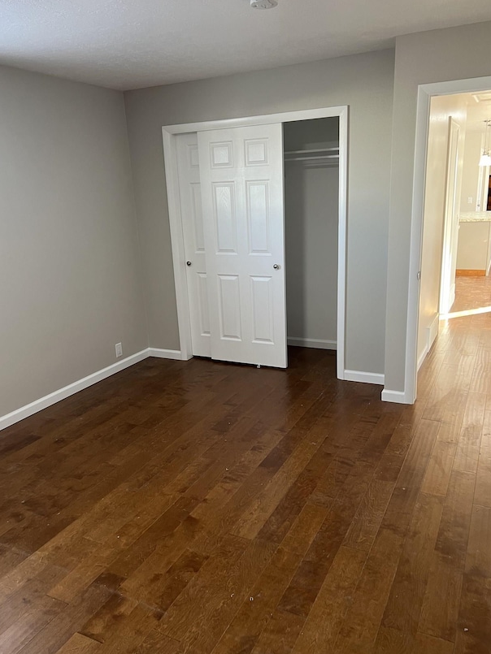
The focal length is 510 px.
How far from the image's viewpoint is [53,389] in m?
4.04

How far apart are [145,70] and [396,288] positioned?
2.42m

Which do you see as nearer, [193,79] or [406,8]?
[406,8]

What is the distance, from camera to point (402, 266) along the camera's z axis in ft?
11.6

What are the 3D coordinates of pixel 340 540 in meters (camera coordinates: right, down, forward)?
(0.44, 0.99, 2.33)

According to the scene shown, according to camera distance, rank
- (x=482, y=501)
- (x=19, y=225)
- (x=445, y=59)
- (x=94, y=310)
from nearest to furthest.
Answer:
(x=482, y=501), (x=445, y=59), (x=19, y=225), (x=94, y=310)

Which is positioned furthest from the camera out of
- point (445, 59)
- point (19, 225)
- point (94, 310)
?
point (94, 310)

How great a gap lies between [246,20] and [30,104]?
179cm

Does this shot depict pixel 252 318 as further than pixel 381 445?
Yes

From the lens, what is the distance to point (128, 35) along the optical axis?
2.89 meters

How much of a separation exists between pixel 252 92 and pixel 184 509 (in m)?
3.16

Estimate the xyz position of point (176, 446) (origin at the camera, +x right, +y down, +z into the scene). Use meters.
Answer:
(-0.45, 0.78, 3.28)

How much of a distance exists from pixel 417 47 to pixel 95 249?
112 inches

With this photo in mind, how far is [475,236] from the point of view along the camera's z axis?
343 inches

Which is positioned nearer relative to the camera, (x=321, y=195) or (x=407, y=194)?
(x=407, y=194)

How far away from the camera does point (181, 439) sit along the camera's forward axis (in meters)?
3.36

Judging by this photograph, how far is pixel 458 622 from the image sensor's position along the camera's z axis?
6.10 ft

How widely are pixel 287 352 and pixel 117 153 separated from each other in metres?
2.39

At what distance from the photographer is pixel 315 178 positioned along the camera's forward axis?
15.7ft

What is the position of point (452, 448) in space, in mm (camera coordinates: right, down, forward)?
(1262, 740, 3097)

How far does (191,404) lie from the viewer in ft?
12.9

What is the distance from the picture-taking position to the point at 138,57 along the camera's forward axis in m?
3.36

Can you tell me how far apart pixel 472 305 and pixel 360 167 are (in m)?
3.68
